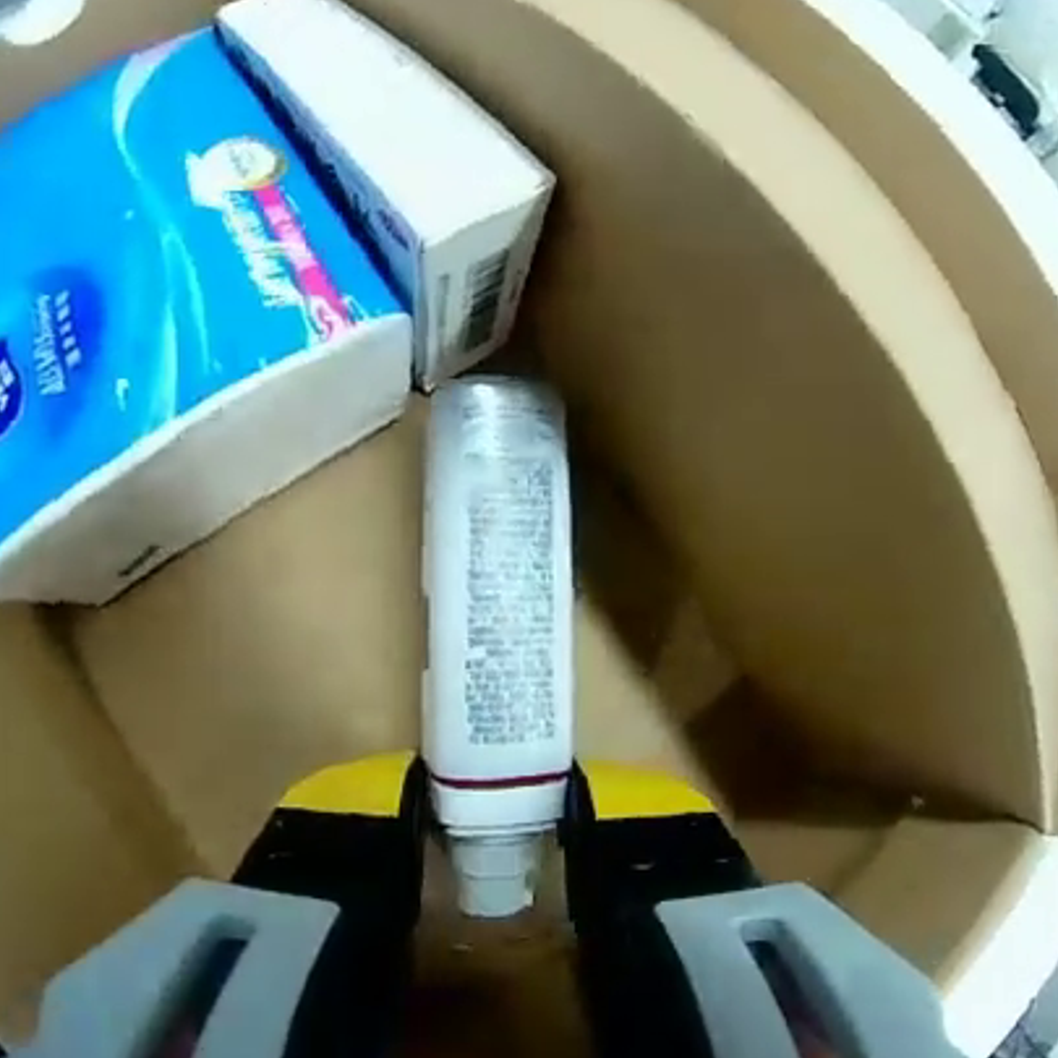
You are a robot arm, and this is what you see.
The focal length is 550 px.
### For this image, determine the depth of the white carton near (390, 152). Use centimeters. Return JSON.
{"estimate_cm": 8.0}

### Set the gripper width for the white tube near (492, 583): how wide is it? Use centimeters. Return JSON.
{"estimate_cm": 2.8}

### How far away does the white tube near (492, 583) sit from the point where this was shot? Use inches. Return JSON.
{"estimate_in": 4.0}

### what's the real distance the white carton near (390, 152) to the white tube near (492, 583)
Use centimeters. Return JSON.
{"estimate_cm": 8.0}

